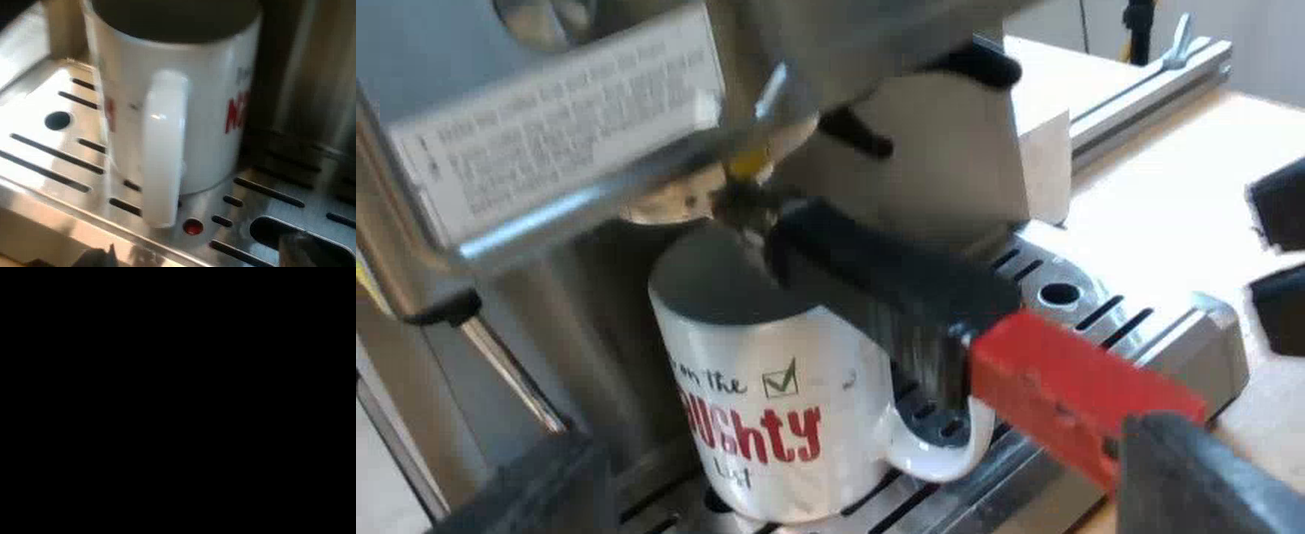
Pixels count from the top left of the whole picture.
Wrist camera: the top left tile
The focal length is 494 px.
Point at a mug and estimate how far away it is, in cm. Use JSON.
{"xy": [190, 85], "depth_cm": 23.2}
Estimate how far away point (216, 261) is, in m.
0.262
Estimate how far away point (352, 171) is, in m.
0.305
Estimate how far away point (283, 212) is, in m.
0.285
